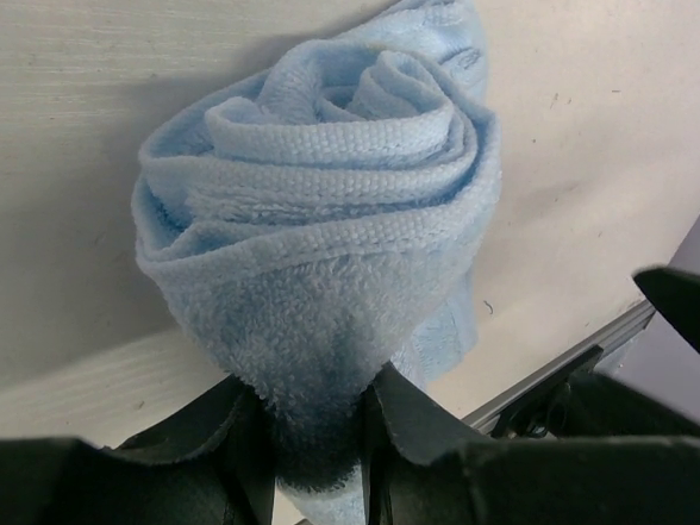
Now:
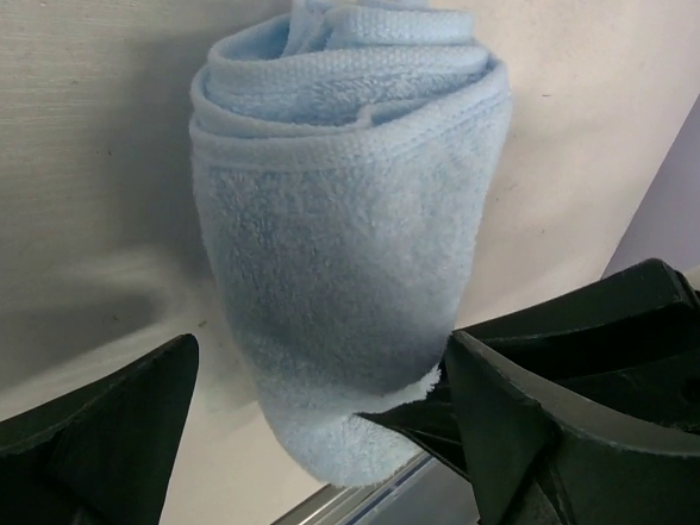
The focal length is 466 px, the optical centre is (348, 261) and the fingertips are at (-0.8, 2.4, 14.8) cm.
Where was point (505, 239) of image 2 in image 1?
[559, 242]
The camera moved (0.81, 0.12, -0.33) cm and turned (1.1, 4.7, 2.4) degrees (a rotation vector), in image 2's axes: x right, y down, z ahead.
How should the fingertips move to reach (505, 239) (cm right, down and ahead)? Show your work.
Match in image 1: (559, 242)
Lens distortion: small, but there's too little parallax to triangulate reliably
Depth by eye ~ 33.3 cm
Right of the camera = (x - centre x) * depth / focal length = (505 - 348) * 33.3 / 466 = 11.2 cm
Down from the camera = (y - centre y) * depth / focal length = (239 - 261) * 33.3 / 466 = -1.6 cm
Offset = (right, down, depth) - fingertips = (11.2, -1.6, 33.3) - (-0.8, 2.4, 14.8) = (12.0, -4.0, 18.5) cm
Between the fingers? no
